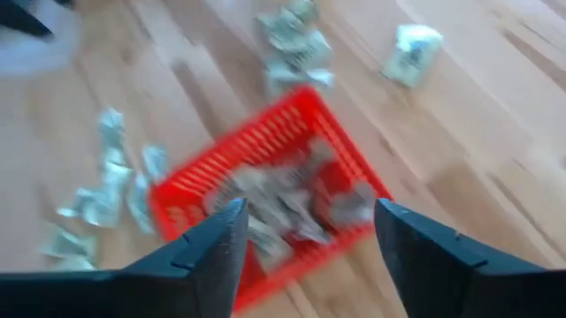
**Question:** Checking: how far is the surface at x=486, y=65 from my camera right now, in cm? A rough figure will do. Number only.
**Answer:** 24

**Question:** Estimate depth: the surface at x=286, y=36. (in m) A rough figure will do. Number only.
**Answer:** 0.29

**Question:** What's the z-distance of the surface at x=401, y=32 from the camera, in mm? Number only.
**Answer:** 263

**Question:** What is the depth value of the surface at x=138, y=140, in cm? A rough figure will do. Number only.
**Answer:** 30

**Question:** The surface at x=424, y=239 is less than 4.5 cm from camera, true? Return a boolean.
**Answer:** False

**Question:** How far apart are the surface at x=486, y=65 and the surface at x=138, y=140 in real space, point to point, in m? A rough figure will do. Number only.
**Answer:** 0.34

